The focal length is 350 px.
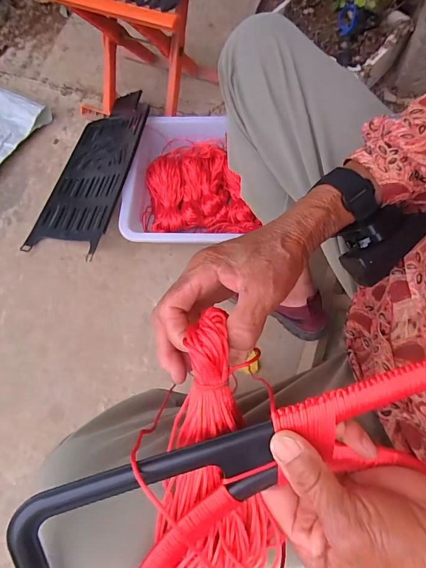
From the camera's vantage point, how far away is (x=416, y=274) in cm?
28.5

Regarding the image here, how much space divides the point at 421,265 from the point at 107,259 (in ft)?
2.080

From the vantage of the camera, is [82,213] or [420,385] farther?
[82,213]

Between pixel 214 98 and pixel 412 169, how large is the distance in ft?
2.531

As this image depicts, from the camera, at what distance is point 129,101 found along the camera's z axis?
84.4cm

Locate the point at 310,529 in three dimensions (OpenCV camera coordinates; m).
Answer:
(0.058, 0.144, 0.213)

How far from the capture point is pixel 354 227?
27.3cm

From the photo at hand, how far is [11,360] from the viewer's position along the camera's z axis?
729 millimetres

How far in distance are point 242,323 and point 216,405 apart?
0.178 feet

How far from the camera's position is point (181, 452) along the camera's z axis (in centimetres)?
21.5

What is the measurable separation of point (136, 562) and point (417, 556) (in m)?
0.174

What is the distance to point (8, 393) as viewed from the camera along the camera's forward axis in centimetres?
71.1

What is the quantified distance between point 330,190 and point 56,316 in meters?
0.665

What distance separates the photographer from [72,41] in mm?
1050

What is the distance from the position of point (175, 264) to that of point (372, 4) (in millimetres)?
778

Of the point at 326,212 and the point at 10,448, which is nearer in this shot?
the point at 326,212

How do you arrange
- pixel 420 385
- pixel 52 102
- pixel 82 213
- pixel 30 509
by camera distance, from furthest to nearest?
pixel 52 102
pixel 82 213
pixel 420 385
pixel 30 509

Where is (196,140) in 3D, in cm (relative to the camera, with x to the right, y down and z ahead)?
(-3.9, -34.7, 81.1)

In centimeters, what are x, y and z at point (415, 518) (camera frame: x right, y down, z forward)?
(10.8, 12.4, 19.0)

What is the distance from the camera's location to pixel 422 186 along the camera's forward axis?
28.3 cm

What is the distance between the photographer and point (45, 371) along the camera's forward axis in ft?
2.396

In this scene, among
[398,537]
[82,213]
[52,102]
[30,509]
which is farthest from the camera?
[52,102]

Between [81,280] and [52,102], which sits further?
[52,102]
